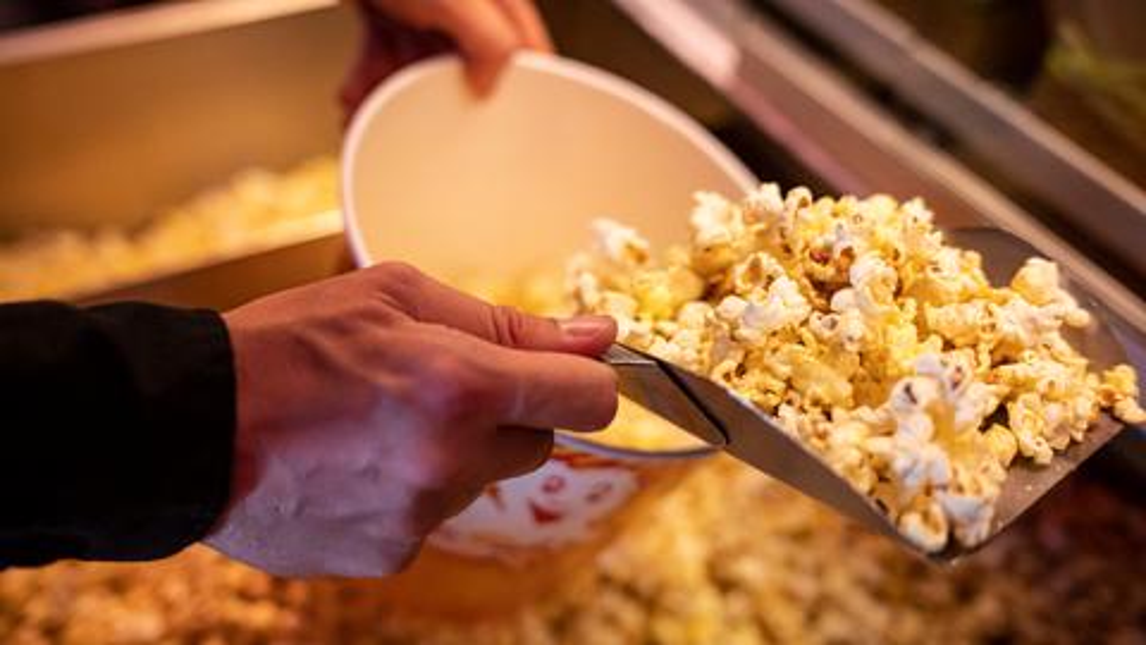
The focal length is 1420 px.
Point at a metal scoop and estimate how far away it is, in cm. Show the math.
Location: (805, 464)
Opposite edges: (629, 397), (1120, 359)
Size in pixels = sqrt((1120 - 629)**2 + (397 - 359)**2) = 492 px
True size ~ 15.3 cm
Depth = focal length * true size / size in pixels = 1420 * 15.3 / 492 = 44.2 cm
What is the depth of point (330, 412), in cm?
41.0
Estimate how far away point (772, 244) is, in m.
0.492
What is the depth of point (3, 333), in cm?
39.9
